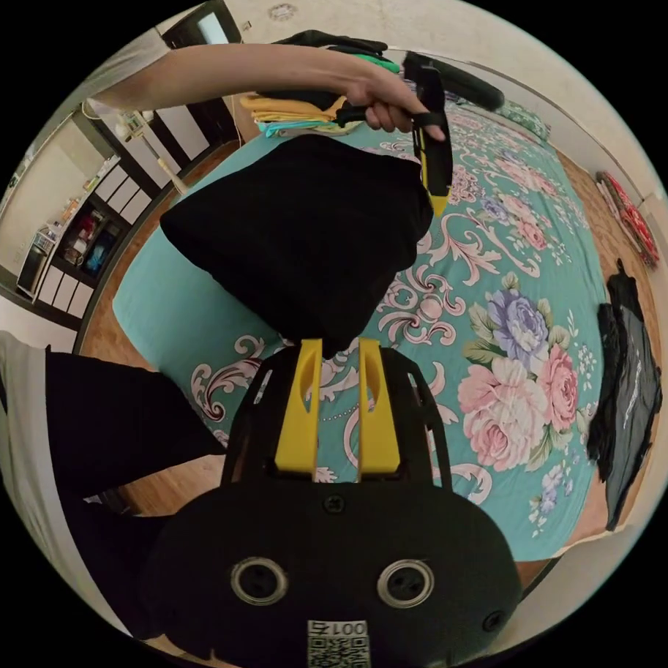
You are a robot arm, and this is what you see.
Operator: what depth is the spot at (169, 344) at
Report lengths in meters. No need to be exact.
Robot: 0.31
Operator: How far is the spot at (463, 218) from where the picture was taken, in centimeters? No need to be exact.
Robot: 33
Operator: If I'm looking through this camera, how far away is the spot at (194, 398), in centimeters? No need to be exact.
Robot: 27
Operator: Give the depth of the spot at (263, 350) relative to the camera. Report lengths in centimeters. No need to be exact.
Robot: 28
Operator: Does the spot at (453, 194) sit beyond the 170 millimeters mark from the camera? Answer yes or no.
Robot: yes
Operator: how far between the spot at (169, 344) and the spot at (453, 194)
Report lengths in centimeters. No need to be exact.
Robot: 66
